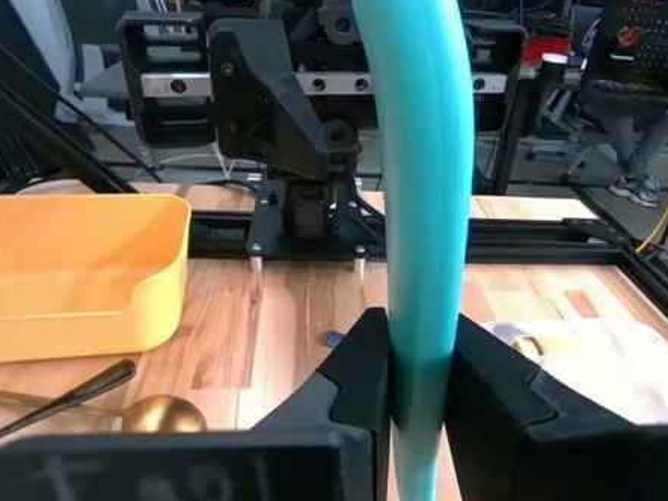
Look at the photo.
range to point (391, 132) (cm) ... 6.8
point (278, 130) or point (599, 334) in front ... point (278, 130)
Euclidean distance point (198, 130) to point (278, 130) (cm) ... 6.0
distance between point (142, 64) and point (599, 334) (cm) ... 43.3
